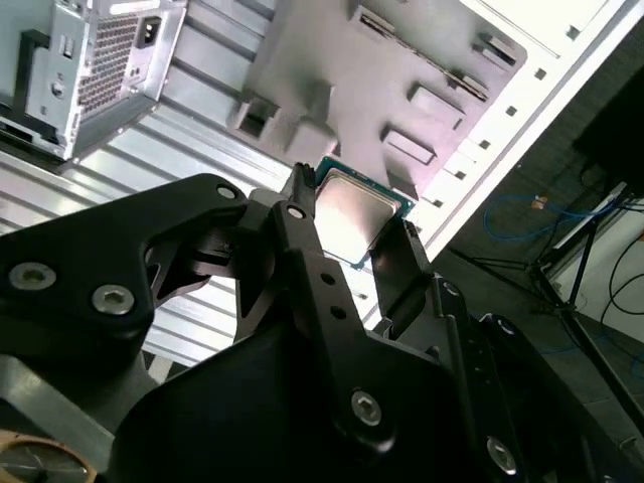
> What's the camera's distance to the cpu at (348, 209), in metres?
Approx. 0.149 m.
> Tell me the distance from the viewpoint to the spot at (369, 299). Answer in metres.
Approx. 0.529 m.
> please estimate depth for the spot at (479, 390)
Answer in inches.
Approx. 3.1 in.
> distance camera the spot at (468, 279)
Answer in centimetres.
Approx. 154.7 cm.
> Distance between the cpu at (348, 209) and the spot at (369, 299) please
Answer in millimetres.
Approx. 395 mm.
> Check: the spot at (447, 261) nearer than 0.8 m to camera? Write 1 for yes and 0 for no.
0
